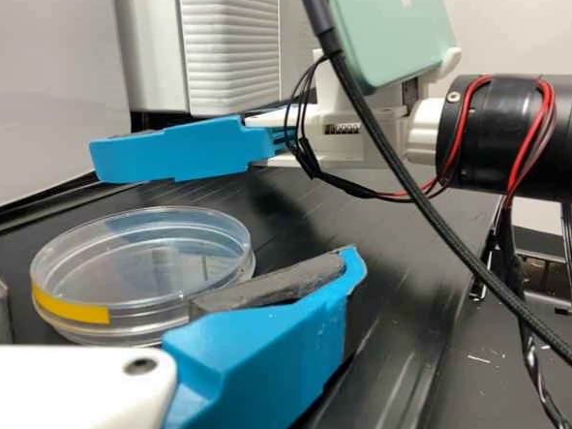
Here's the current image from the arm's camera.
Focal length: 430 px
Prompt: Do you think the spot at <509, 413> or the spot at <224, 94> is closer to the camera? Use a full sentence.
Response: Comparing the spot at <509, 413> with the spot at <224, 94>, the nearer to the camera is the spot at <509, 413>.

Prompt: Relative to the camera, is the spot at <369, 64> farther off than the spot at <192, 33>?
Response: No

Prompt: distance camera the spot at <6, 256>
Use a full sentence.
Response: The spot at <6, 256> is at a depth of 0.233 metres.

Prompt: Report the depth value at the spot at <342, 137>. Use a full sentence.
Response: The range from the camera to the spot at <342, 137> is 0.239 metres.

Prompt: Could you work out the distance between the spot at <509, 413> and the spot at <192, 33>? Use a full sentence.
Response: The real-world distance between the spot at <509, 413> and the spot at <192, 33> is approximately 0.395 metres.

Prompt: depth of the spot at <89, 117>
Use a full sentence.
Response: The camera's distance to the spot at <89, 117> comes out to 0.346 metres.

Prompt: Measure the straight-line distance from the spot at <6, 256> to the spot at <89, 117>. Use a full sentence.
Response: The spot at <89, 117> lies at a distance from the spot at <6, 256> of about 0.150 metres.

